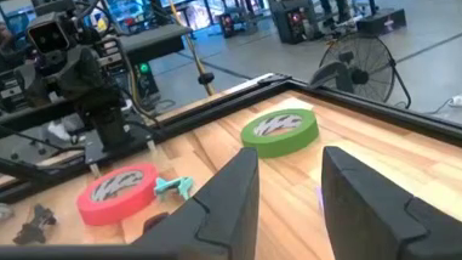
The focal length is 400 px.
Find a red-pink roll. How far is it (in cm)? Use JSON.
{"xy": [101, 209], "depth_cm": 51.5}
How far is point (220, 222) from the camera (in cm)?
6.4
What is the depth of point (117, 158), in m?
0.719
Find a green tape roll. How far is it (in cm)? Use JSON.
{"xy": [275, 142], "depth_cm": 56.4}
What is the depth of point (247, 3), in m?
5.761
